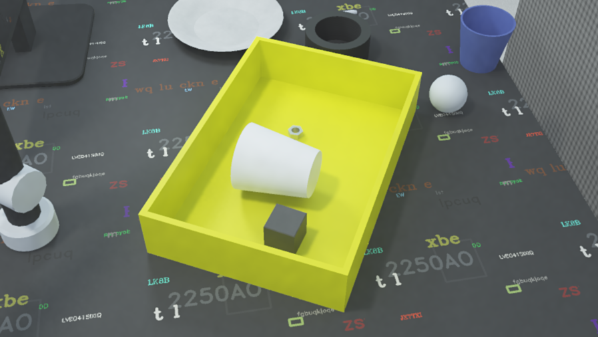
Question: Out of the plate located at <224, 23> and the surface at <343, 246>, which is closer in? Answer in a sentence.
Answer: The nearer to the camera, of the plate located at <224, 23> and the surface at <343, 246>, is the surface at <343, 246>.

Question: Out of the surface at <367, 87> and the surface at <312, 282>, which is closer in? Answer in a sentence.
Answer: The nearer to the camera, of the surface at <367, 87> and the surface at <312, 282>, is the surface at <312, 282>.

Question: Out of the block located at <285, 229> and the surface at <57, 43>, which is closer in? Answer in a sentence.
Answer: The nearer to the camera, of the block located at <285, 229> and the surface at <57, 43>, is the block located at <285, 229>.

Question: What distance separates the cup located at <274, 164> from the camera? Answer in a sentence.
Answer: The depth of the cup located at <274, 164> is 89.7 centimetres.

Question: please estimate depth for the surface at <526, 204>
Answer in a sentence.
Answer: From where the picture was taken, the surface at <526, 204> is about 95.6 centimetres away.

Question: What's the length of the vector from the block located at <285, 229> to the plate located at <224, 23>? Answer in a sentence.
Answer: The segment joining the block located at <285, 229> and the plate located at <224, 23> has a length of 50.5 centimetres.

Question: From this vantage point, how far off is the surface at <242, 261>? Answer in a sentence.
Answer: The distance between the lens and the surface at <242, 261> is 83.4 centimetres.

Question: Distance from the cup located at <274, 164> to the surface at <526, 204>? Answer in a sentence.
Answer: In the real scene, the surface at <526, 204> and the cup located at <274, 164> are separated by 34.9 centimetres, point to point.

